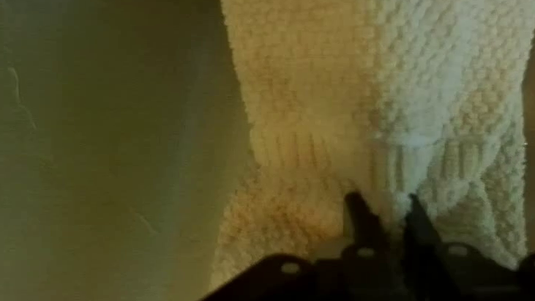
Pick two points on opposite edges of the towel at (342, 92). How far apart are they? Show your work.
True span ~ 8.8 cm
Opposite edges: (241, 92), (522, 94)
Span in pixels = sqrt((522 - 241)**2 + (94 - 92)**2) = 281 px
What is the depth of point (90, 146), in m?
0.388
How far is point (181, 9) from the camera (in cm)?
52.1
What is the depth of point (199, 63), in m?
0.560
